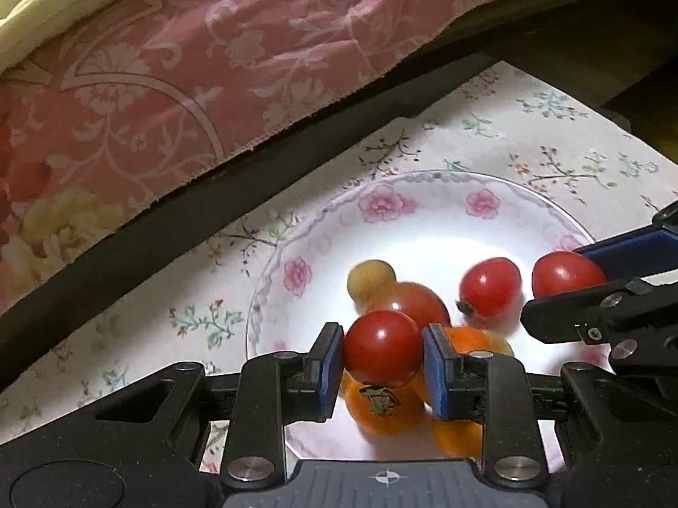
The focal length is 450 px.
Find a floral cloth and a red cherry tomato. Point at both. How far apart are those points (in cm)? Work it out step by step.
Floral cloth: at (507, 123), depth ≈ 32.5 cm
Red cherry tomato: at (382, 344), depth ≈ 13.6 cm
Offset across the image ≈ 14.7 cm
Depth offset = 32.5 − 13.6 = 18.9 cm
Total distance = √(offset across the image² + depth offset²) = √(14.7² + 18.9²) = 23.9 cm
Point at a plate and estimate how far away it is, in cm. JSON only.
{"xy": [433, 224], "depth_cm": 26.0}
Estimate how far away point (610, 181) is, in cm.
28.1
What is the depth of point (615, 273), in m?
0.156
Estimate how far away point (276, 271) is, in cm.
23.0
